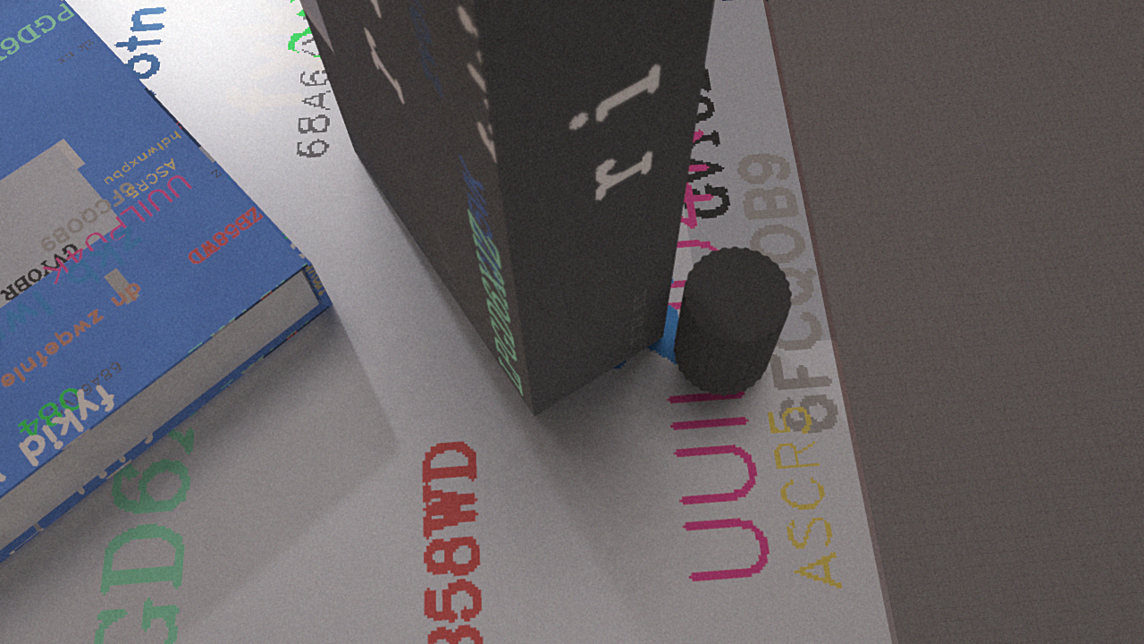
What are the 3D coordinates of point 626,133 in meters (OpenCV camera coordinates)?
(0.009, -0.029, 0.159)

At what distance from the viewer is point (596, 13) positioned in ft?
0.427

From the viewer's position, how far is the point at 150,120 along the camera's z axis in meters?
0.250

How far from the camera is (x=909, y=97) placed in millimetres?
1225

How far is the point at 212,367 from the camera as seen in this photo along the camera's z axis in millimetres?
238

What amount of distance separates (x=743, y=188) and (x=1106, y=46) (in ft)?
3.931

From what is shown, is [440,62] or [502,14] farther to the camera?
[440,62]

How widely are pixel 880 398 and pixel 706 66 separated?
33.28 inches

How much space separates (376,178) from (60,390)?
0.089 m

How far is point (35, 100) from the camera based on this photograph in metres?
0.253

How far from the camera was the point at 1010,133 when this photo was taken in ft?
3.940

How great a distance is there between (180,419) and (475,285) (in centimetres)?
8.1

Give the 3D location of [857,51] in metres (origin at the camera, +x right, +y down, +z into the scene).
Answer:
(0.350, -0.331, 1.256)

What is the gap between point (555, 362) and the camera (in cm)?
21.9

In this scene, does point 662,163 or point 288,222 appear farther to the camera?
point 288,222

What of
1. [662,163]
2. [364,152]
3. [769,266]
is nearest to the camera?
[662,163]

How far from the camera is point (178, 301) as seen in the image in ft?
0.751
